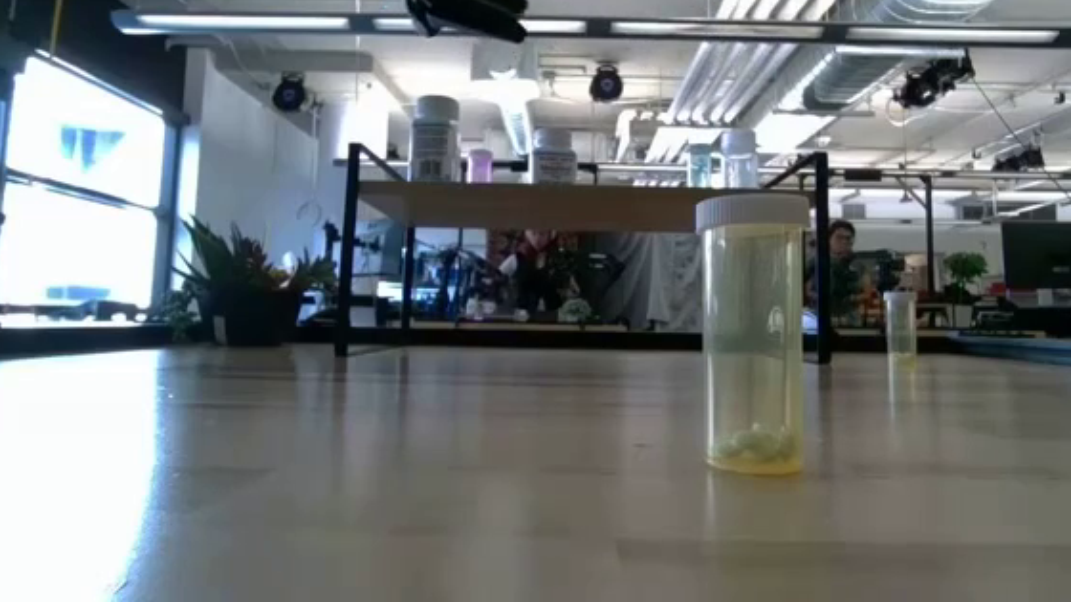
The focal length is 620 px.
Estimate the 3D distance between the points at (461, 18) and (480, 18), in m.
0.01
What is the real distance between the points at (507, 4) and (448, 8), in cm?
7.6
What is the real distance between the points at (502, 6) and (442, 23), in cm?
8.5
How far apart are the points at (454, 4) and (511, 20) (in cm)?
4.5
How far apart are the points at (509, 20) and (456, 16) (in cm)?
4.0
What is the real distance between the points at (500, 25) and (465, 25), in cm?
2.6
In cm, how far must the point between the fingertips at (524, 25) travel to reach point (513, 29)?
2.4
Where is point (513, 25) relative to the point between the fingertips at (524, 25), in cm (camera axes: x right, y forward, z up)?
-1.0, 2.2, 0.8
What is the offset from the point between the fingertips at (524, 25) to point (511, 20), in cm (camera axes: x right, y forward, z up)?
-1.2, 2.2, 1.2
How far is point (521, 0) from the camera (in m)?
0.42
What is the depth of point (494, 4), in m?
0.41
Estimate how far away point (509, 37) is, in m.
0.47
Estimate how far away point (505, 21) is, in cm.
46.7
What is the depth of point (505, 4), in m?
0.41
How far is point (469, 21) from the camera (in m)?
0.47
